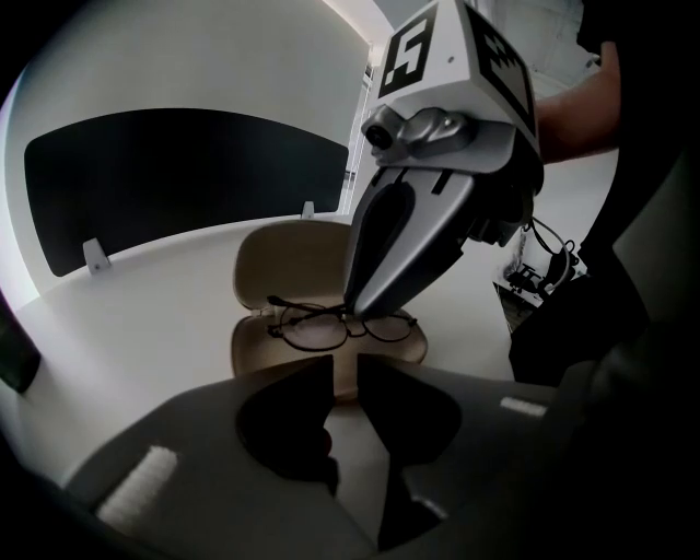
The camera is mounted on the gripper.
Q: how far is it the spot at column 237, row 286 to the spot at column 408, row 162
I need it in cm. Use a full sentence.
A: The actual distance between the spot at column 237, row 286 and the spot at column 408, row 162 is close to 15.8 cm.
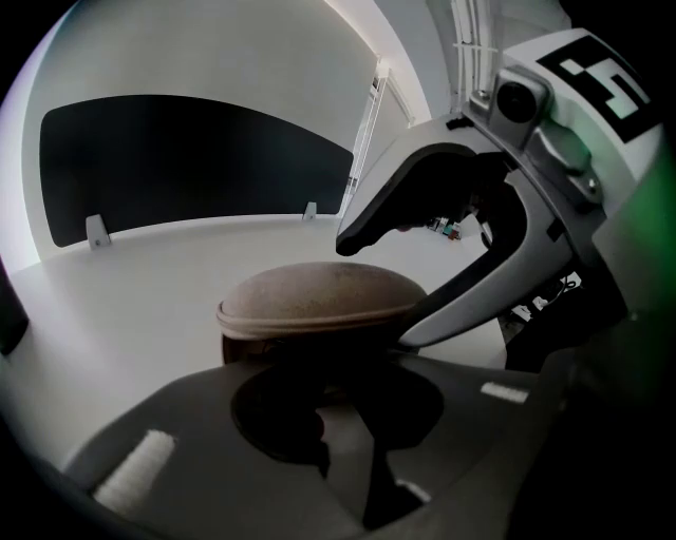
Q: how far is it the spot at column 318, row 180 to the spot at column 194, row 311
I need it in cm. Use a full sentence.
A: The actual distance between the spot at column 318, row 180 and the spot at column 194, row 311 is close to 47.4 cm.
